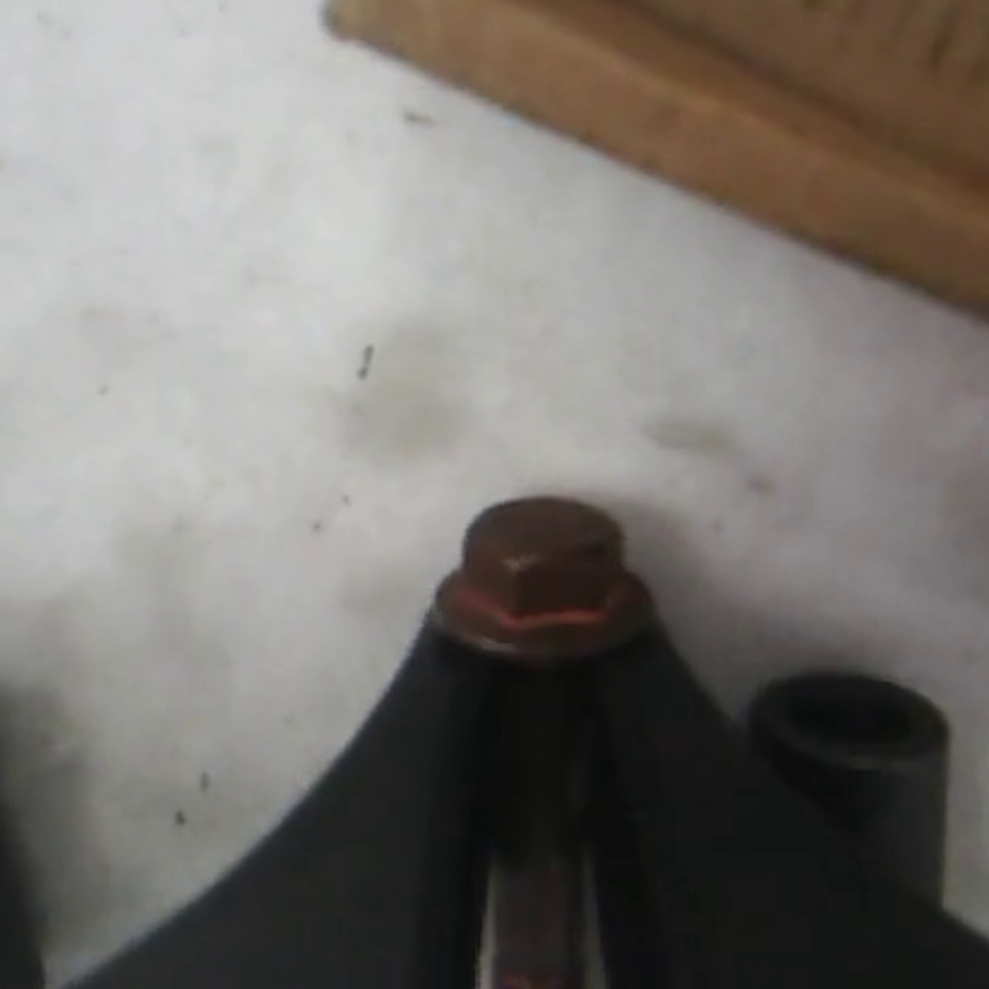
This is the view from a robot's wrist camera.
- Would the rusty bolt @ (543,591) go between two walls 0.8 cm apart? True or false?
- false
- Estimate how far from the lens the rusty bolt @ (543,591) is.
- 0.105 m
